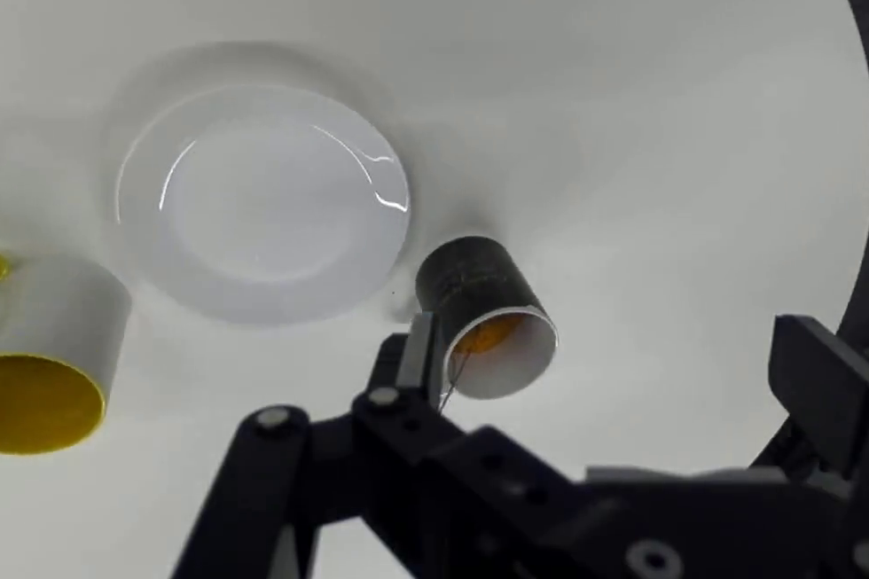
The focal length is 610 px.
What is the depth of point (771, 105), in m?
0.51
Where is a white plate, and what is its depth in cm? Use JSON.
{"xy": [262, 200], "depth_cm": 41.8}
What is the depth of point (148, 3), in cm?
33.7
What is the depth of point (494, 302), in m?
0.42
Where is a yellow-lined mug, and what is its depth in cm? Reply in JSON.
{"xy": [21, 391], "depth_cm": 39.1}
